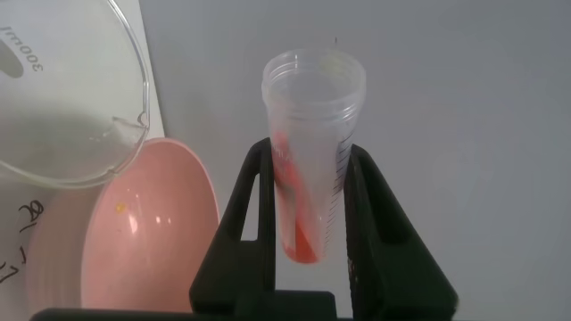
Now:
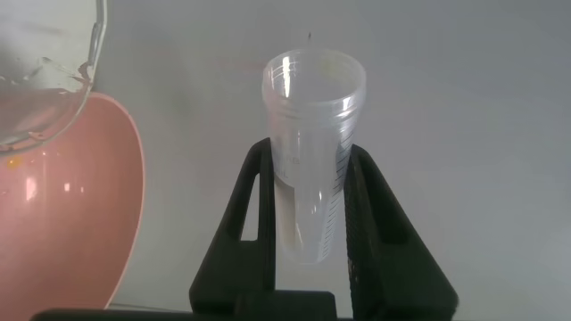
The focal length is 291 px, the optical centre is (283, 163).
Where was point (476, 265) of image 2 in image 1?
out of view
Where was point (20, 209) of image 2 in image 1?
[130, 244]
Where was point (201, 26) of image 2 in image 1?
[238, 63]
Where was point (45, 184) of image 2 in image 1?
[142, 220]
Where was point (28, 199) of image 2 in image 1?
[133, 234]
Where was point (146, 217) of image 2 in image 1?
hidden
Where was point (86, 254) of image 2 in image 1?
[181, 275]
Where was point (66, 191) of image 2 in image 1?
[158, 223]
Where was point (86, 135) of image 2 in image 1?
[164, 176]
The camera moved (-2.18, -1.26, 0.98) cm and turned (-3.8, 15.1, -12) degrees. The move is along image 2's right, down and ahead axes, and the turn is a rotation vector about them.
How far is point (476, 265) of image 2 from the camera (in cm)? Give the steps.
Same point in image 1: out of view, so can't triangulate
Estimated depth ~ 33.6 cm
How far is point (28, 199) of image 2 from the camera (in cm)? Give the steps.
Same point in image 1: (133, 234)
Lens distortion: small
With the camera's turn undone = (133, 234) rotated by (3.8, -15.1, 12) degrees = (8, 178)
Parallax in y = 178 - 199 = -21 px
Pixels from centre = 178 - 163 = 15 px
Depth = (focal length * move down - pixels from centre * move ahead) / parallax = (291 * (-1.26) - 15 * 0.98) / (-21) = (-366.66 - 14.7) / (-21) = -381.36 / (-21) = 18.2 cm
